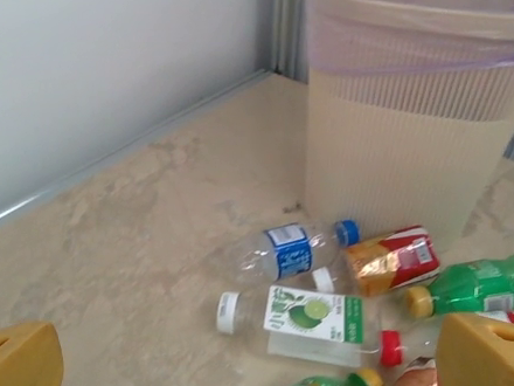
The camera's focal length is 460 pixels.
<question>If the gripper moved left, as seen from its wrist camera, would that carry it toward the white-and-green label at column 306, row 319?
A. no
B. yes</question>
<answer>A</answer>
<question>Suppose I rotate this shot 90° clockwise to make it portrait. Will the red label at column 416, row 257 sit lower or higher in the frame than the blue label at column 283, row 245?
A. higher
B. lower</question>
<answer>B</answer>
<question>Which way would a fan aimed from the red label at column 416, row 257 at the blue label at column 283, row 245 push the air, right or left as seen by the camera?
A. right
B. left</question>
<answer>B</answer>
